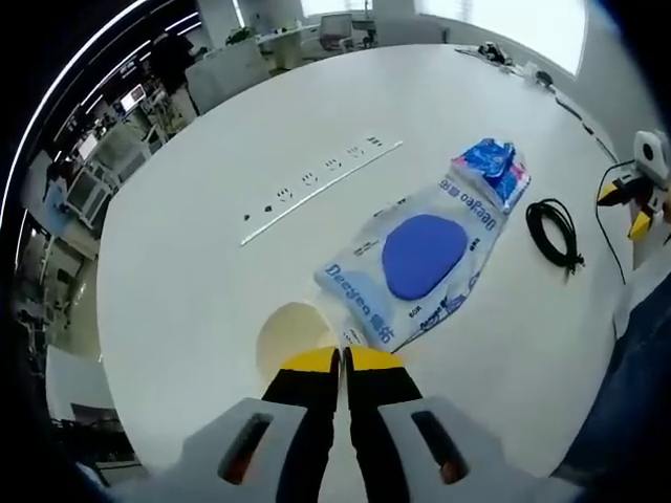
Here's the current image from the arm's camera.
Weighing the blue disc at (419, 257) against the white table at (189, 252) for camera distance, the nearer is the blue disc.
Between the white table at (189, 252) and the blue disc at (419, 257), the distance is 0.314 m.
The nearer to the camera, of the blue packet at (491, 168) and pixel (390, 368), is pixel (390, 368).
